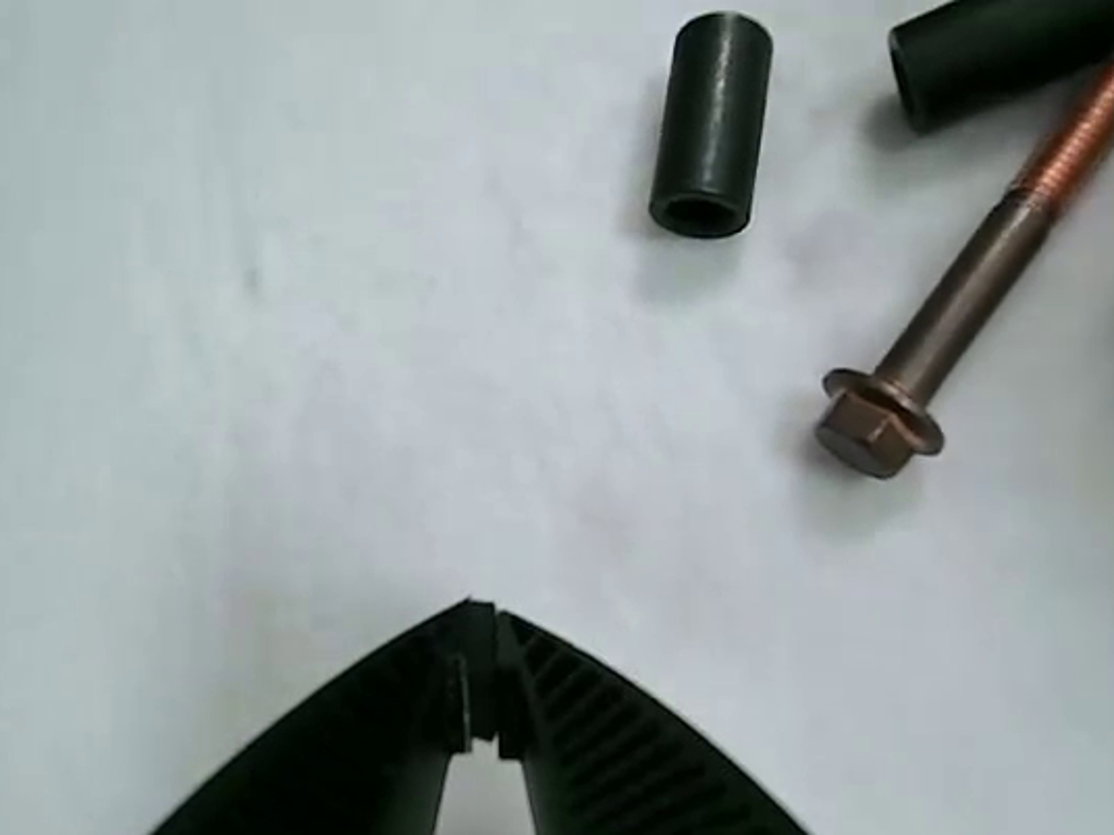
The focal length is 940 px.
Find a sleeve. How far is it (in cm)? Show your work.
Pixel: (711, 125)
Edge pixels: (663, 118), (762, 132)
Size in pixels = √((762 − 663)² + (132 − 118)²) = 100 px
True size ≈ 1.7 cm
Depth = focal length × true size ÷ size in pixels = 940 × 1.7 ÷ 100 = 16.0 cm
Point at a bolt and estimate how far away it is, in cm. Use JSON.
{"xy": [969, 281], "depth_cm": 14.2}
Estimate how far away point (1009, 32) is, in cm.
14.2
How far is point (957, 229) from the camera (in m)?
0.155
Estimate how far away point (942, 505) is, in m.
0.146
